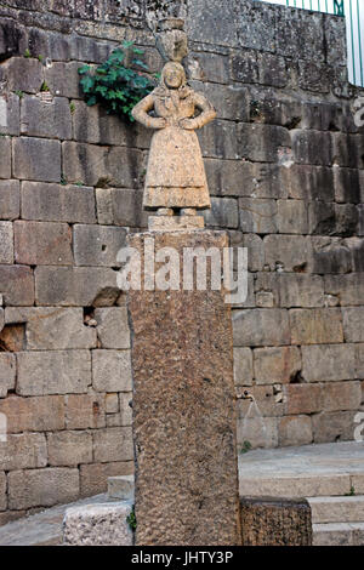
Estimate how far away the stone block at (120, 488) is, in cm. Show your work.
Opposite edges: (107, 486), (134, 486)
Physical span ≈ 24.5 cm
Span in the image = 134 − 107 = 27 px
Focal length ≈ 850 px
Depth = focal length × physical span / span in the image = 850 × 24.5 / 27 = 771.3 cm
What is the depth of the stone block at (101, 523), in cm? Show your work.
Opposite edges: (62, 529), (131, 529)
Physical span ≈ 37.6 cm
Span in the image = 131 − 62 = 69 px
Depth = focal length × physical span / span in the image = 850 × 37.6 / 69 = 463.2 cm
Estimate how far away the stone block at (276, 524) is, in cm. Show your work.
Opposite edges: (240, 521), (312, 521)
Physical span ≈ 38.6 cm
Span in the image = 312 − 240 = 72 px
Depth = focal length × physical span / span in the image = 850 × 38.6 / 72 = 455.7 cm
